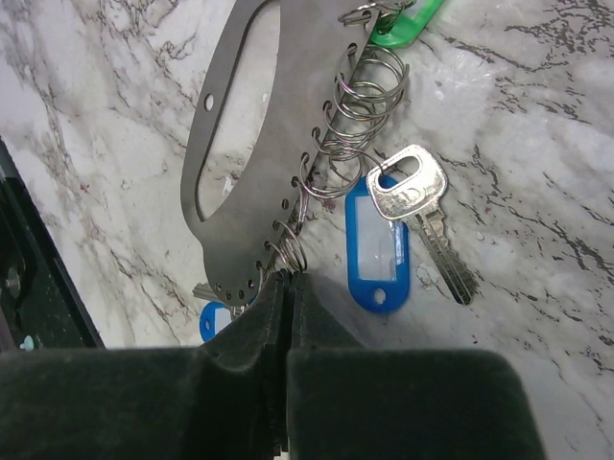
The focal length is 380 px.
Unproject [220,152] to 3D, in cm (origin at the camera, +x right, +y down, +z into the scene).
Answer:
(-4.3, -3.8, 18.0)

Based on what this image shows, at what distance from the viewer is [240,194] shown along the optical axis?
0.559 feet

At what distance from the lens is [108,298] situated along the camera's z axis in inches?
10.24

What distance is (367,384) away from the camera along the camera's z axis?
1.21 inches

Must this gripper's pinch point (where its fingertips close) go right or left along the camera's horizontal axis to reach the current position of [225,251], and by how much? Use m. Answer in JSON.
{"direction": "left", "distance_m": 0.034}

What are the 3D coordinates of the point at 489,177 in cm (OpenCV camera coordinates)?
(5.3, -1.6, 11.1)

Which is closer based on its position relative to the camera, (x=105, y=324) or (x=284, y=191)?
(x=284, y=191)

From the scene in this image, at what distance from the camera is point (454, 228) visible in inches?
4.66

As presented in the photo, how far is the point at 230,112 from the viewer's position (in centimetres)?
17.3

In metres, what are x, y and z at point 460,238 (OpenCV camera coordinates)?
(0.047, 0.002, 0.118)

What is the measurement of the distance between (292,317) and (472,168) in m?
0.070

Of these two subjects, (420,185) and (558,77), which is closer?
(558,77)

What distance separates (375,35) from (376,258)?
7.5 centimetres

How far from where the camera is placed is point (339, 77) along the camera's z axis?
5.07 inches

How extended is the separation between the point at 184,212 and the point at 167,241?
0.081 feet

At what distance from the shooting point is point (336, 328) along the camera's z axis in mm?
88

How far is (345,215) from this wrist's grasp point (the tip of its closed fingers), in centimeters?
3.4

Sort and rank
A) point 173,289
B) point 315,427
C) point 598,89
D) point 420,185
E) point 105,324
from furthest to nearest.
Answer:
point 105,324, point 173,289, point 420,185, point 598,89, point 315,427

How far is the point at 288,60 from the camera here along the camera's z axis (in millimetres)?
146

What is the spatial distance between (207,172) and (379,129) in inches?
3.72

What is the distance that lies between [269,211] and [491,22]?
101mm

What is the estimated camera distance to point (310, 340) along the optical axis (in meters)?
0.080

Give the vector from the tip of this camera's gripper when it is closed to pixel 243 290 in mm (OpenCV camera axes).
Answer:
(-25, 7, 22)

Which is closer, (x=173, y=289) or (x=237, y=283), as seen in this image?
(x=237, y=283)

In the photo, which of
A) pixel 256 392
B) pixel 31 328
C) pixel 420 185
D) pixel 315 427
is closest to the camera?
pixel 315 427

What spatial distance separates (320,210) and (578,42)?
0.093 m

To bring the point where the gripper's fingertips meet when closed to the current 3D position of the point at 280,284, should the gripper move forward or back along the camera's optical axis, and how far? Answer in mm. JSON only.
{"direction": "back", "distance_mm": 23}
